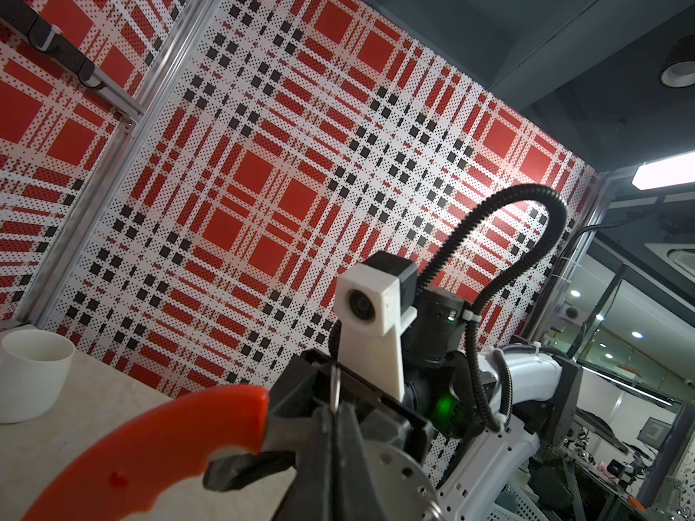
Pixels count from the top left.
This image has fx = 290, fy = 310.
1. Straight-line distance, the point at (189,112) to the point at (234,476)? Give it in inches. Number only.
27.6
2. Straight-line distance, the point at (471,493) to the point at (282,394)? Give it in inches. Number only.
14.9
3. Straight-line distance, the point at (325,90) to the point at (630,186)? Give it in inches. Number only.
31.0
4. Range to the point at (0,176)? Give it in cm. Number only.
42.5
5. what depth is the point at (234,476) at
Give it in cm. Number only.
14.2
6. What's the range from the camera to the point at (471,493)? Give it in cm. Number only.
40.4
